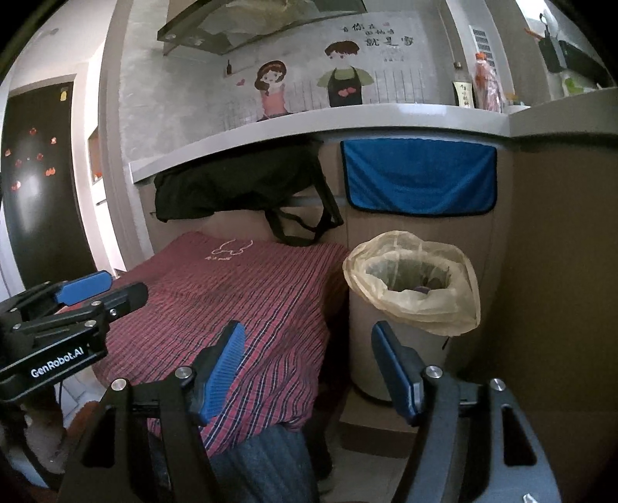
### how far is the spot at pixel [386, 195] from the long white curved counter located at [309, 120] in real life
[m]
Approximately 0.245 m.

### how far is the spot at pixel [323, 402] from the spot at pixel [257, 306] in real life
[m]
Approximately 0.301 m.

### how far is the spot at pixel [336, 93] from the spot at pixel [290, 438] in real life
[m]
Approximately 1.210 m.

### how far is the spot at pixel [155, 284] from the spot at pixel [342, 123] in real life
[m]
Approximately 0.566 m.

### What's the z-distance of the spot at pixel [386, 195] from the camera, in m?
Looks like 0.491 m.

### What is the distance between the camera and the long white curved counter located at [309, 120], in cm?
The long white curved counter located at [309, 120] sits about 46.9 cm away.

